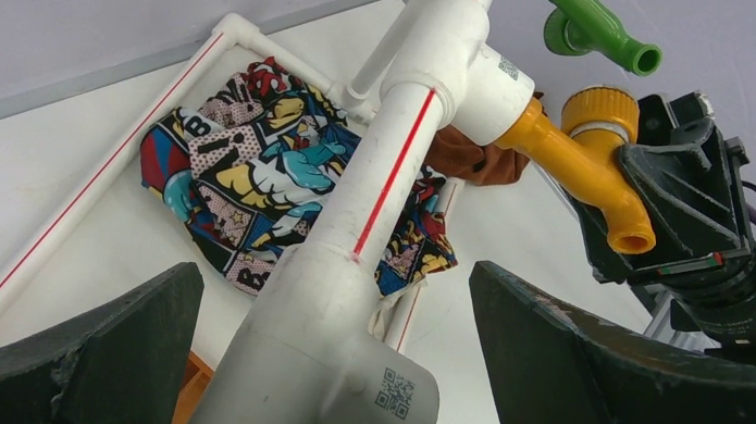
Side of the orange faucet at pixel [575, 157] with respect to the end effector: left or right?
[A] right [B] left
[A] right
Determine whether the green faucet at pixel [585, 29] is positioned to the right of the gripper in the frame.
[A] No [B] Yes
[B] Yes
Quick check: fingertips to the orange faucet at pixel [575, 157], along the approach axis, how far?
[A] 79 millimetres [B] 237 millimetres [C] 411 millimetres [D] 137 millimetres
[A] 79 millimetres
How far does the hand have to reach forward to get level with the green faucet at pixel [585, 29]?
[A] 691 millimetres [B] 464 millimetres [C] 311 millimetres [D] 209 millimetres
[D] 209 millimetres
